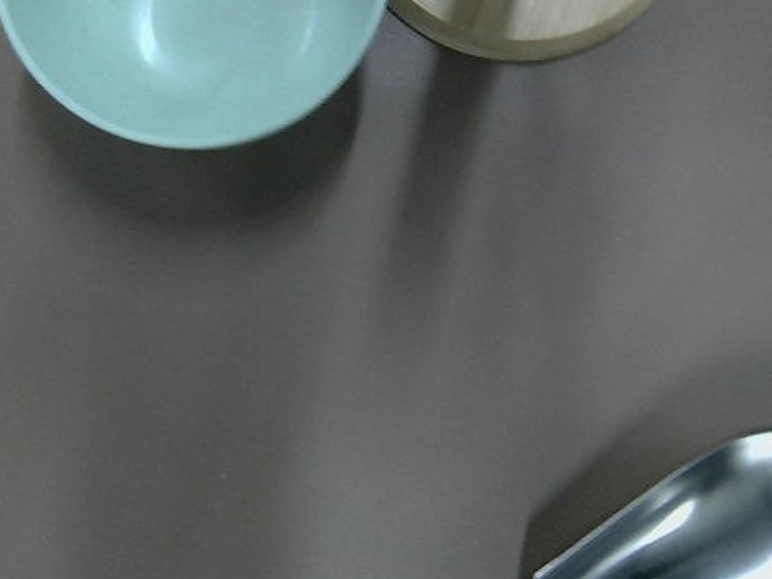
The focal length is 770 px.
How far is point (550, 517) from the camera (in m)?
0.32
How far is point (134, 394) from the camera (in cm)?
31.3
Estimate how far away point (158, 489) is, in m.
0.31
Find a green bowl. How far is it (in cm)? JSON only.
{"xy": [191, 19], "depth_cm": 31.2}
